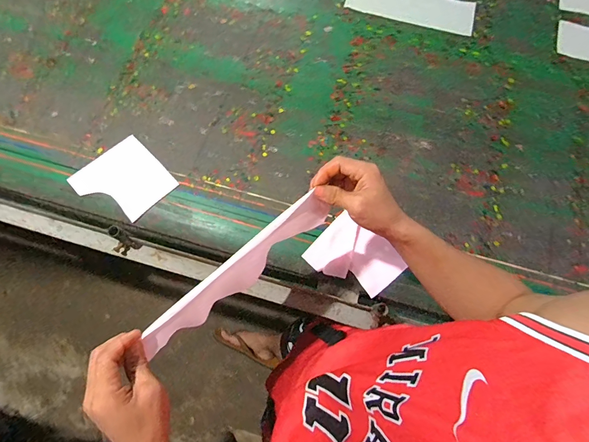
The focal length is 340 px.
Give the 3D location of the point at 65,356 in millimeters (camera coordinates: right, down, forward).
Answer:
(-977, 579, 1451)

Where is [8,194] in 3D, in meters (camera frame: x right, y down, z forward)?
(-0.569, -0.052, 0.677)

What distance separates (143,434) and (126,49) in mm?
809

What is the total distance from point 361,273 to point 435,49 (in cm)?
56.7

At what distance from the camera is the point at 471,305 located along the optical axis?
446 mm

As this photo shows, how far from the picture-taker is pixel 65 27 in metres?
0.83

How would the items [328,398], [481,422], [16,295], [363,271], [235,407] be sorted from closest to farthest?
[481,422], [328,398], [363,271], [235,407], [16,295]

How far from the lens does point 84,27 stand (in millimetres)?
825

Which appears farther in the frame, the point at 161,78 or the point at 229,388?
the point at 229,388

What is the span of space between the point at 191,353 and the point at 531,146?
133.0 cm

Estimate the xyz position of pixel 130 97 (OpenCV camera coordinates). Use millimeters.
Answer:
(-357, -270, 740)

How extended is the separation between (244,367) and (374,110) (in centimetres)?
110.2

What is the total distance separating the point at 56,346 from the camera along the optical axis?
4.773 feet

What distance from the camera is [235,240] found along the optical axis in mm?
638

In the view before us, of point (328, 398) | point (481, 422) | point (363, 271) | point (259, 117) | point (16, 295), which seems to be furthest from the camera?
point (16, 295)

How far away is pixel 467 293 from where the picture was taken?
1.458 ft

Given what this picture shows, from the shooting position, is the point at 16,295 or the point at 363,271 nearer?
the point at 363,271

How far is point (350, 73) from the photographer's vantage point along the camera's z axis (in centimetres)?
77.2

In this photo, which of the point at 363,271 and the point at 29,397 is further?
the point at 29,397

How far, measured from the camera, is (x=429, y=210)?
65.8 centimetres

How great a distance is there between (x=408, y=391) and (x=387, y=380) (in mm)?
43

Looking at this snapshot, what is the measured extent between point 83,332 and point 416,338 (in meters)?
1.54

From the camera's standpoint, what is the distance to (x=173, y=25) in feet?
2.68
